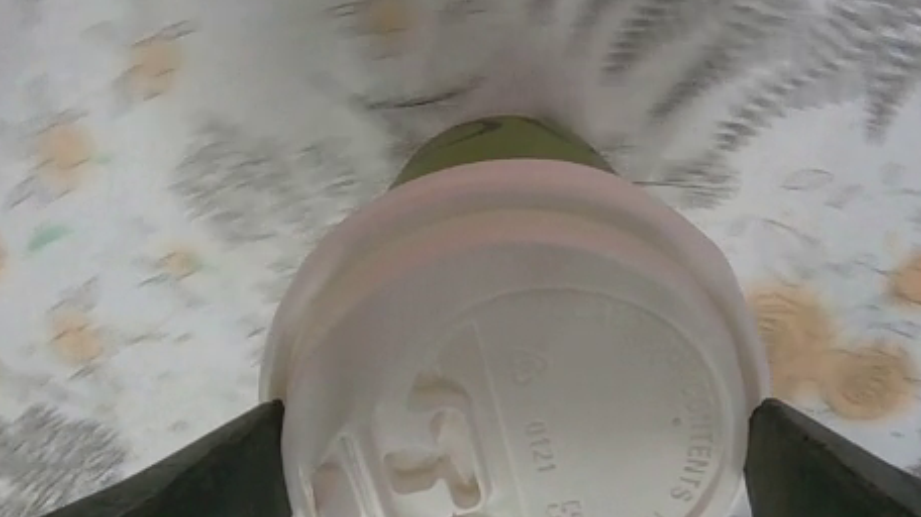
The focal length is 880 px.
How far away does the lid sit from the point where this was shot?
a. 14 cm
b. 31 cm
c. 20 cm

a. 14 cm

